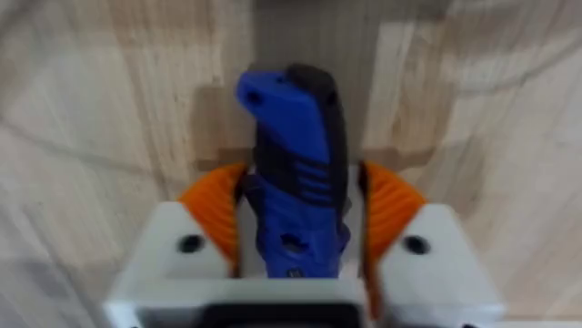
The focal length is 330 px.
Which sits further from the lens, the point at column 228, row 25 or the point at column 421, row 168?
=> the point at column 421, row 168
Is the point at column 391, row 74 or is the point at column 566, row 230 the farther one from the camera?
=> the point at column 566, row 230
How far off is the screwdriver @ column 296, row 173 from whoever took this picture, in centimetres?
=> approximately 17.5 cm
Could you estimate how far the point at column 178, row 94 is from the camera, in centimetres?
=> approximately 17.2 cm
The screwdriver @ column 296, row 173 to the point at column 178, row 94, how far, in centimetres?
=> approximately 7.3 cm
Straight-line distance, the point at column 382, row 78 to the point at column 391, row 74, in centimetres?
=> approximately 0.5 cm
How much distance separates the camera from the point at column 382, row 78, in centimetres?
=> approximately 16.9 cm
